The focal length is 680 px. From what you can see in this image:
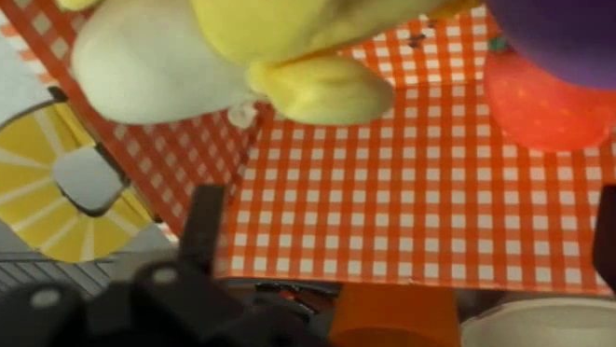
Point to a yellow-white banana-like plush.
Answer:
(274, 8)

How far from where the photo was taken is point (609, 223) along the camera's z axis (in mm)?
157

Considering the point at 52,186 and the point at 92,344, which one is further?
the point at 52,186

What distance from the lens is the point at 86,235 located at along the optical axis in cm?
24.9

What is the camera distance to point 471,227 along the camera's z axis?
0.937ft

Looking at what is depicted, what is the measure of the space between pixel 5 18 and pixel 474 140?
0.198 metres

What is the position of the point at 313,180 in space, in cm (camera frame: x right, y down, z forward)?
(0.2, 0.3, 31.3)

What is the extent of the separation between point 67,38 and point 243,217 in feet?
0.426

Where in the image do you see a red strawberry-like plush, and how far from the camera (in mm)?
(548, 105), 252 mm

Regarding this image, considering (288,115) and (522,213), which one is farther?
(522,213)

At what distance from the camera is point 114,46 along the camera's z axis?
192mm

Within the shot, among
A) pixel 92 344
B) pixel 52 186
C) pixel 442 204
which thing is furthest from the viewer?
pixel 442 204

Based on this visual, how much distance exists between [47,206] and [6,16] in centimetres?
7.2

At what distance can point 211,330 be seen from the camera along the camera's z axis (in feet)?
0.319

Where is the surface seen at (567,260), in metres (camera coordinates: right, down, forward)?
(0.099, 0.033, 0.270)

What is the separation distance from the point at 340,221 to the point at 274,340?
208 millimetres

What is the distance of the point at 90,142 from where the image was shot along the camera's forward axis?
0.754 feet

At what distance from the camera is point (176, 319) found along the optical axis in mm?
105

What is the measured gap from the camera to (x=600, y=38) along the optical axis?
19.4cm
